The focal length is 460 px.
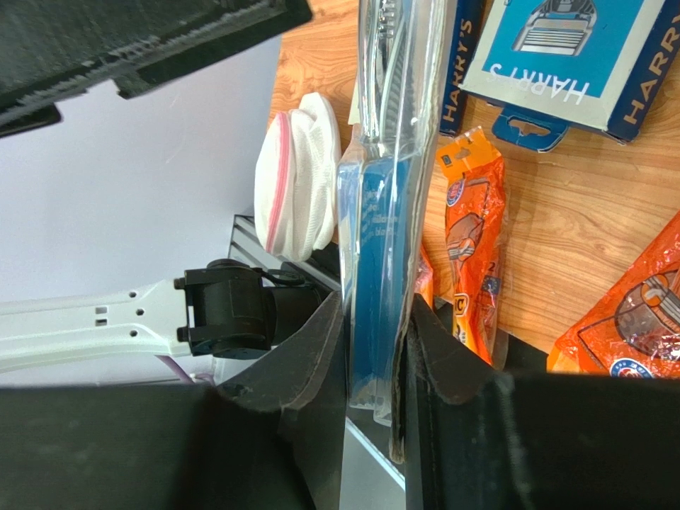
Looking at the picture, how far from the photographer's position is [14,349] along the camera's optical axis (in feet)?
1.228

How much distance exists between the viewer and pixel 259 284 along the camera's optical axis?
461mm

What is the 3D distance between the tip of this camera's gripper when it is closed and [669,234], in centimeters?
17.1

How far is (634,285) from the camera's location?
0.230 meters

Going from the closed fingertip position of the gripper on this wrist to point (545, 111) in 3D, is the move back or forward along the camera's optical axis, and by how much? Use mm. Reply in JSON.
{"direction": "forward", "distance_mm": 106}

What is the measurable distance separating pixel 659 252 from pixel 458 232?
0.414 ft

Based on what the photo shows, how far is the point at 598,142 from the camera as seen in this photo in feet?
0.864

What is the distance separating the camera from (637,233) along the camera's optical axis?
242 millimetres

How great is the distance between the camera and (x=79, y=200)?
66.9cm

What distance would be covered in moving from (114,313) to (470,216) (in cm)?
30.5

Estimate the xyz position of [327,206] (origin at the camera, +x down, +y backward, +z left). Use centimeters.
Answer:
(-4.8, -45.3, 1.1)

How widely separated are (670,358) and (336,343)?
0.610ft

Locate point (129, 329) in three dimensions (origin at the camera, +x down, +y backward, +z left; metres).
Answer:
(0.063, -0.399, 0.177)

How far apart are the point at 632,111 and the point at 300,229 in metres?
0.335

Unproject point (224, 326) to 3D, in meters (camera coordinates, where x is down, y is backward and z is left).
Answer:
(0.063, -0.414, 0.102)

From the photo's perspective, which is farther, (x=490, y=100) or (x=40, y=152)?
(x=40, y=152)

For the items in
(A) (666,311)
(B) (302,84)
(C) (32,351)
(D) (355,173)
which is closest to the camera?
(D) (355,173)

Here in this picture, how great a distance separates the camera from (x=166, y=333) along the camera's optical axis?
0.404 meters

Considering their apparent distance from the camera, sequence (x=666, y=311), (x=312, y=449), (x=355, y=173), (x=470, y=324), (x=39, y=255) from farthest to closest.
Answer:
(x=39, y=255) → (x=470, y=324) → (x=666, y=311) → (x=355, y=173) → (x=312, y=449)

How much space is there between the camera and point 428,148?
0.109 meters

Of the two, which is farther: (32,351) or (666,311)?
(32,351)

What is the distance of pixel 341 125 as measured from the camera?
0.495 m

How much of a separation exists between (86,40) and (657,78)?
0.844 ft

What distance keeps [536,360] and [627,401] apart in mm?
291

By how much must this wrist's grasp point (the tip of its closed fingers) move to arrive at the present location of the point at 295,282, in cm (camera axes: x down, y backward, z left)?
(1.5, -37.5, 5.9)

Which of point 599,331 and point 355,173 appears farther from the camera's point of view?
point 599,331

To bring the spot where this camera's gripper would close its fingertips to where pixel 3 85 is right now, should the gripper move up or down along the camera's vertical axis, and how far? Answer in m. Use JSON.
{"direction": "up", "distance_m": 0.052}
